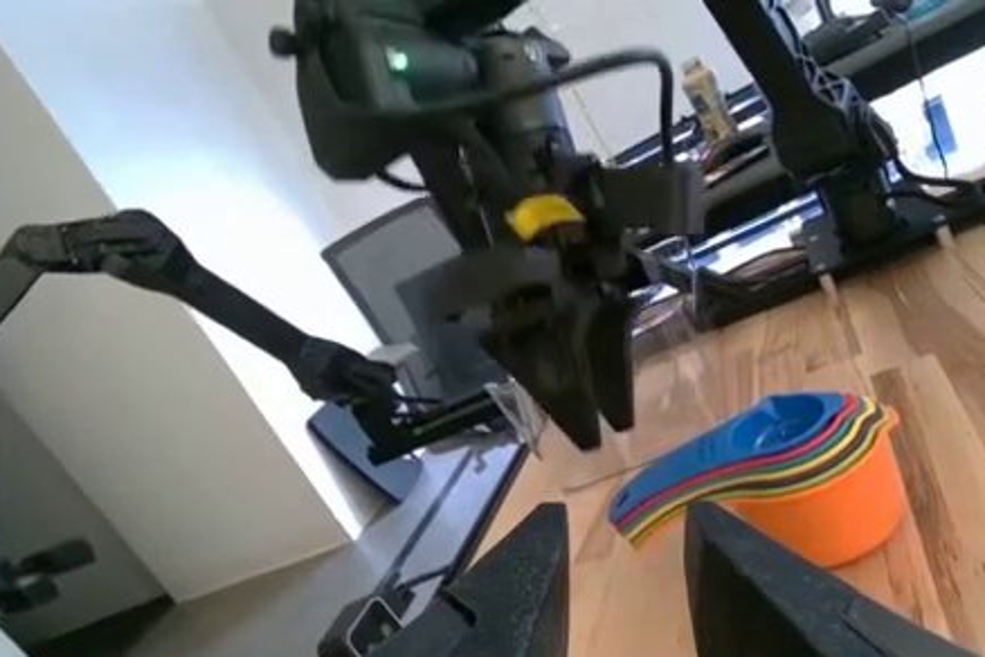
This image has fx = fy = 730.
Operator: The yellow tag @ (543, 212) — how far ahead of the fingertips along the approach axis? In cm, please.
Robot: 25.7 cm ahead.
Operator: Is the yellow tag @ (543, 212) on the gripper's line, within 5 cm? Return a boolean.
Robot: true
